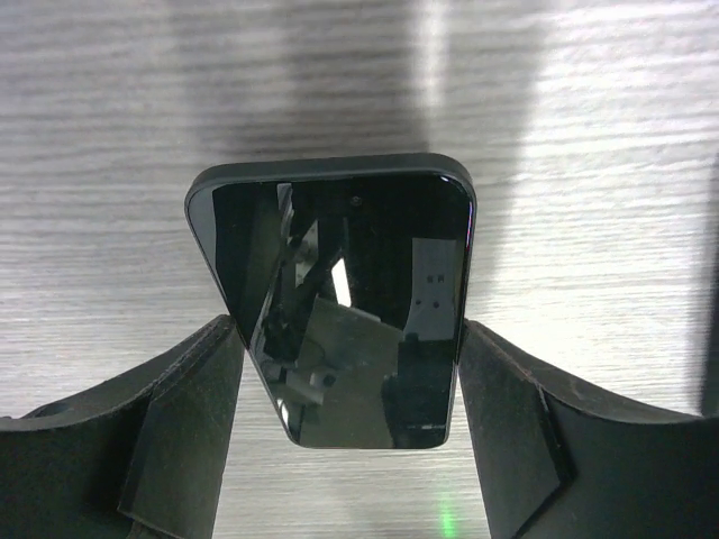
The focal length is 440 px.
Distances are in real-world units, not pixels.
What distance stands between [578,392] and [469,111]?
0.070 meters

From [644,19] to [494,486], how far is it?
0.375 ft

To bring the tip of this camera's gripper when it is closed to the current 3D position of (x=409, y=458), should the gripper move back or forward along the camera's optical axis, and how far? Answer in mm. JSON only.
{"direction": "forward", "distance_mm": 74}

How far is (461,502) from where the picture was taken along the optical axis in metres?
0.256

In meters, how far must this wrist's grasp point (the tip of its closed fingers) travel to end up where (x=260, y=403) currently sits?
0.071

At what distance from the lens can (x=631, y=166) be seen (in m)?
0.120

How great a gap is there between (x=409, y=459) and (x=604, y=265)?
13.9 centimetres

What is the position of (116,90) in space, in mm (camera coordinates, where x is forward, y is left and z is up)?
(108, 60, 45)

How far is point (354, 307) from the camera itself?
4.90 inches

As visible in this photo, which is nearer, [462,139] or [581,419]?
[581,419]

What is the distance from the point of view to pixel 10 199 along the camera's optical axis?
12.7cm

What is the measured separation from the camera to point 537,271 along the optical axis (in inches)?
5.65

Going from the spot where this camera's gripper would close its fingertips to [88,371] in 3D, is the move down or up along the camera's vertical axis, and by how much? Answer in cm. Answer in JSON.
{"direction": "down", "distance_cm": 2.2}

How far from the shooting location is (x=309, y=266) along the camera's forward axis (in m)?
0.115

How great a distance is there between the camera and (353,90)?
0.107 metres

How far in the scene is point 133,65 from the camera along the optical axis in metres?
0.104

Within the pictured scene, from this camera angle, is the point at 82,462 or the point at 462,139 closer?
the point at 82,462

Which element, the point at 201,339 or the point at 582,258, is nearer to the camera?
the point at 201,339

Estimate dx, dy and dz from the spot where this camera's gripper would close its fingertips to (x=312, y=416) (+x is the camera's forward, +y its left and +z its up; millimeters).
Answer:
(13, 14, -35)

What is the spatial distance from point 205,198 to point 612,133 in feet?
0.342

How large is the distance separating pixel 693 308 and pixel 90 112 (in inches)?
7.81

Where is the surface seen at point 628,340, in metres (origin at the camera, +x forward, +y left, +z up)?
(0.165, -0.101, -0.026)

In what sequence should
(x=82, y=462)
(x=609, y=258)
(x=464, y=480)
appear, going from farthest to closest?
(x=464, y=480), (x=609, y=258), (x=82, y=462)

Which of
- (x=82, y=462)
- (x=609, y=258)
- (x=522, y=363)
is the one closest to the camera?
(x=82, y=462)

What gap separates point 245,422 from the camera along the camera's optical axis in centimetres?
20.3

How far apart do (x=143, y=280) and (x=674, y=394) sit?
0.710 ft

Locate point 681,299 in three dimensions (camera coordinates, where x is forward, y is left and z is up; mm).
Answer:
(151, -111, -9)
